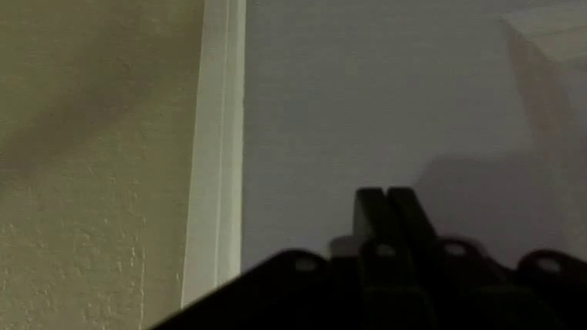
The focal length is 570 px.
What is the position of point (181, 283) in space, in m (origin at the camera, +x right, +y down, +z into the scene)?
(-0.066, 0.069, 0.327)

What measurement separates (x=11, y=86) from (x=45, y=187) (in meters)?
0.105

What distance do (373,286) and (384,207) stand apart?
0.155 feet

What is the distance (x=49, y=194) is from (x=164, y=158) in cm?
8.5

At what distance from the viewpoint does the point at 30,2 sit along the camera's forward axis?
1.590 ft

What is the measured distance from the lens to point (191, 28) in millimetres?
425

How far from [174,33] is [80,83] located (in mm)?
80

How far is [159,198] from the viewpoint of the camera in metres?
0.360

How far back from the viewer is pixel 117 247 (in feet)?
1.149

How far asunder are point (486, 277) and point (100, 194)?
0.309 metres

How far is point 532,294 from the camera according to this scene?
10.3 centimetres

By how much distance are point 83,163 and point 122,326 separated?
0.125 meters

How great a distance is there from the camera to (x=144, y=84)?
0.411 m

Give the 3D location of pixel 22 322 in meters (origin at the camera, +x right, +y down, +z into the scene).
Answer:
(-0.164, 0.095, 0.337)

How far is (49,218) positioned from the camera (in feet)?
1.224

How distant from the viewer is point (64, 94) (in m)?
0.425

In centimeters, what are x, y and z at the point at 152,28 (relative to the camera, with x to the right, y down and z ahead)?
(-10.8, -10.4, 43.5)

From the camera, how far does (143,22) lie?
1.443 feet
